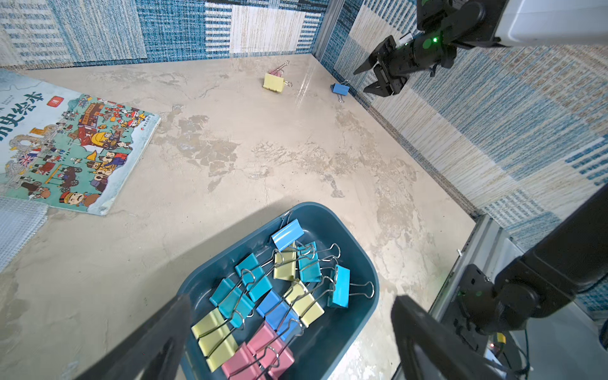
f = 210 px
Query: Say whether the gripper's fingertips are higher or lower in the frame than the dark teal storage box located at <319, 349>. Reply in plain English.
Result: The gripper's fingertips are higher in the frame.
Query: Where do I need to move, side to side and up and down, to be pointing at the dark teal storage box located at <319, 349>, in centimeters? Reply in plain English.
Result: 3.2 cm to the right and 20.6 cm down to line up with the dark teal storage box.
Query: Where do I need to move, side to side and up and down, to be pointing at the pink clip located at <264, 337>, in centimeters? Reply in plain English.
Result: 3.4 cm to the left and 17.7 cm down to line up with the pink clip located at <264, 337>.
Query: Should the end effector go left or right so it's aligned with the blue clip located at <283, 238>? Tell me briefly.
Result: Looks like left.
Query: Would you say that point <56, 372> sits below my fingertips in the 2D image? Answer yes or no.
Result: Yes.
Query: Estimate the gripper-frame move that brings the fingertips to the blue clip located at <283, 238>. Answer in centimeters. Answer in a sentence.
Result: Measured from the fingertips in gripper coordinates, the blue clip located at <283, 238> lies 1.5 cm to the left, 12.0 cm down and 18.3 cm forward.
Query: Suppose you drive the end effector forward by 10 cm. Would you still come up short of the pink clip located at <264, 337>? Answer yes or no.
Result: No
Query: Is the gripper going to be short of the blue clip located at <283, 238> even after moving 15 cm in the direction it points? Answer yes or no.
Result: Yes
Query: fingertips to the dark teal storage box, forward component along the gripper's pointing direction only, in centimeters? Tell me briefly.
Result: 8.8 cm ahead.
